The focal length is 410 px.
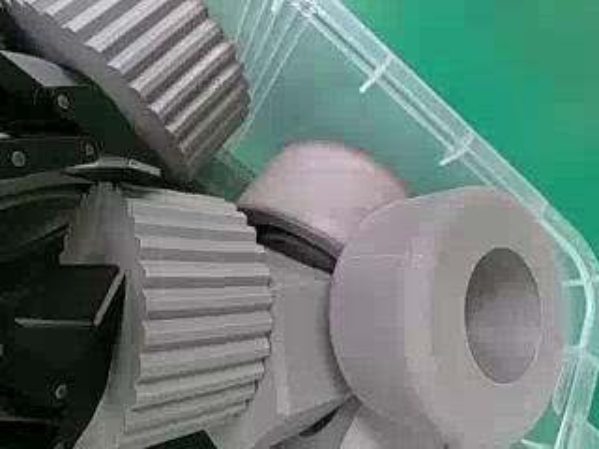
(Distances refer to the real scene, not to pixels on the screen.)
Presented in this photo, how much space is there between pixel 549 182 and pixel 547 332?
301 mm

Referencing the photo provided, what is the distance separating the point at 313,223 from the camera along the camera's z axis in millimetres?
168

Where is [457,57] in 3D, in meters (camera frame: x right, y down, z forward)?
(0.160, -0.169, 0.399)

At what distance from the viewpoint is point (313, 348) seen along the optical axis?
0.17 m

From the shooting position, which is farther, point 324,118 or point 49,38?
point 324,118

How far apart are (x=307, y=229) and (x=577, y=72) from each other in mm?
480

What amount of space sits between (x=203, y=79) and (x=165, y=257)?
8.0 centimetres

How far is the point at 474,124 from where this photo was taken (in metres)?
0.38

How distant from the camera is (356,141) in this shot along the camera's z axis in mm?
196

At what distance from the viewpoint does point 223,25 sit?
182mm

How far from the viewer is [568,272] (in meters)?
0.18

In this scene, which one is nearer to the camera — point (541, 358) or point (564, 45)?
point (541, 358)

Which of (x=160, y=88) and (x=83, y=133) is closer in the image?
(x=83, y=133)

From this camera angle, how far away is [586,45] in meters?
0.48

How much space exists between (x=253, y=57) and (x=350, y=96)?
50 mm

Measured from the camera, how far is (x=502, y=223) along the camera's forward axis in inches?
5.86

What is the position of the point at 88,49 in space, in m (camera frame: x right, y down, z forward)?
(-0.077, -0.064, 0.152)

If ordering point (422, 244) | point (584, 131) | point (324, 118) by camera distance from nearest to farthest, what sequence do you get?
1. point (422, 244)
2. point (324, 118)
3. point (584, 131)

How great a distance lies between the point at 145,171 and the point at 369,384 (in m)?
0.12

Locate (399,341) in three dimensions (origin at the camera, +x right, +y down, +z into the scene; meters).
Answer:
(0.031, 0.037, 0.124)

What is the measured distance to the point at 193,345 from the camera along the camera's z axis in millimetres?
139

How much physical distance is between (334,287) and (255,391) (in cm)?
5.2

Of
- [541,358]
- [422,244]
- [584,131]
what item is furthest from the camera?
[584,131]
